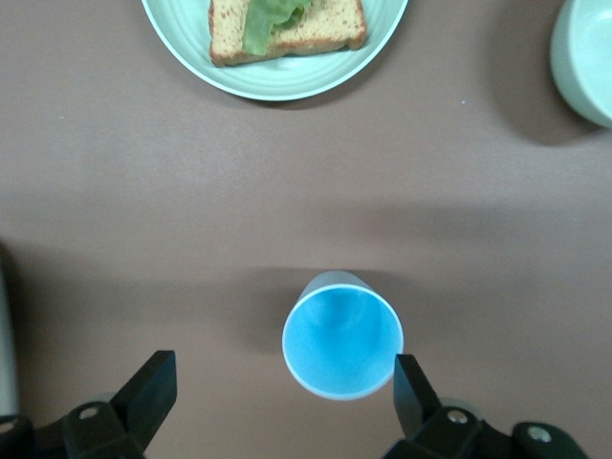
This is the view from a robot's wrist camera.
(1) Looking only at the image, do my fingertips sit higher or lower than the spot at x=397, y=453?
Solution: Higher
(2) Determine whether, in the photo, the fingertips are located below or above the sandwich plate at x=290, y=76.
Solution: Below
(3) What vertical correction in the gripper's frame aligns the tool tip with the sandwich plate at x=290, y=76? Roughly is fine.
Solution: 17 centimetres up
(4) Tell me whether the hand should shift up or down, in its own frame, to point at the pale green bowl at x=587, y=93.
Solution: Up
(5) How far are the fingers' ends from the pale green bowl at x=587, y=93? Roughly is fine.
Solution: 25 centimetres
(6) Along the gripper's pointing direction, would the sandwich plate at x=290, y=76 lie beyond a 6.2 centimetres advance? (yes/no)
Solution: Yes
